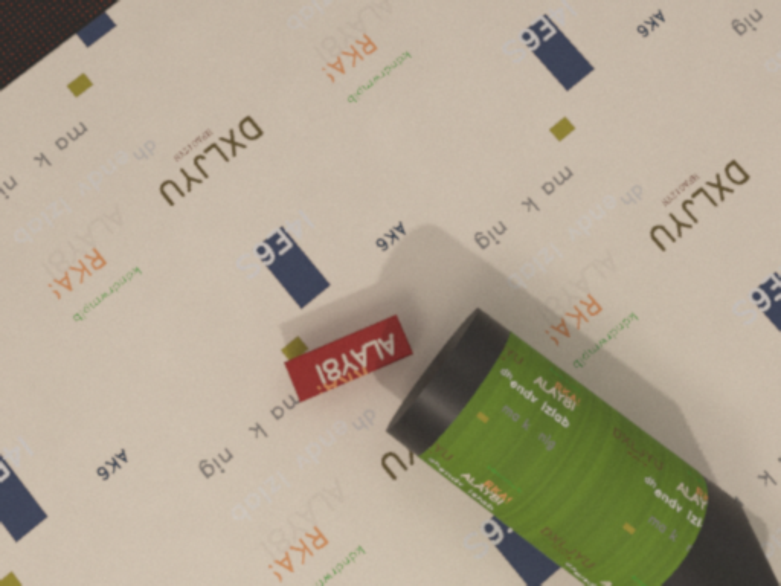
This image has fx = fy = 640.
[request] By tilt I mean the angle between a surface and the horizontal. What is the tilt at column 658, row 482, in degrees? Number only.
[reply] 31
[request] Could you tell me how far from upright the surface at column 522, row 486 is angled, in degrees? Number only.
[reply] 62
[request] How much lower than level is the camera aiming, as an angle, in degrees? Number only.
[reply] 85
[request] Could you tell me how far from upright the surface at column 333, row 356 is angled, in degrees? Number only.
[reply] 90
